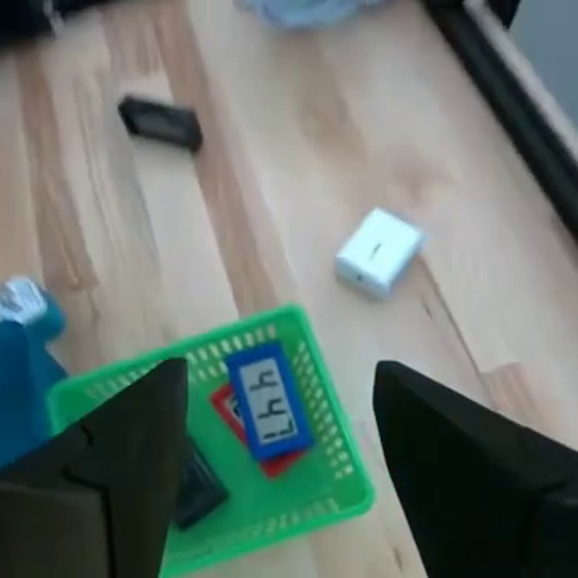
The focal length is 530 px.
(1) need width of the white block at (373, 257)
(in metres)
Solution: About 0.038m
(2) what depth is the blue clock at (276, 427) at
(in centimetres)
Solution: About 29.4cm
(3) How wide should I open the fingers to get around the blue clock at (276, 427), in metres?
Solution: About 0.033m
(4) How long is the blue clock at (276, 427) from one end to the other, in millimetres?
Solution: About 62mm
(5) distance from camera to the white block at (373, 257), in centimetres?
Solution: About 33.0cm
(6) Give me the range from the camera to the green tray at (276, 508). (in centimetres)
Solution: About 30.3cm
